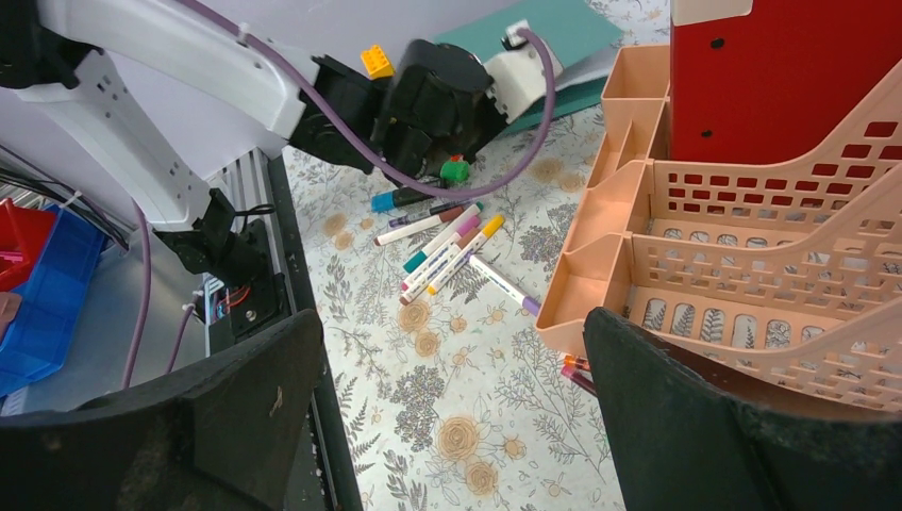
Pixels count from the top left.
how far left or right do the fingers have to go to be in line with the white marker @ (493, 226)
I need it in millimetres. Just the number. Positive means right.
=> 44
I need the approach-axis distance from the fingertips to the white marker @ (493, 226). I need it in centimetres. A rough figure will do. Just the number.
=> 29
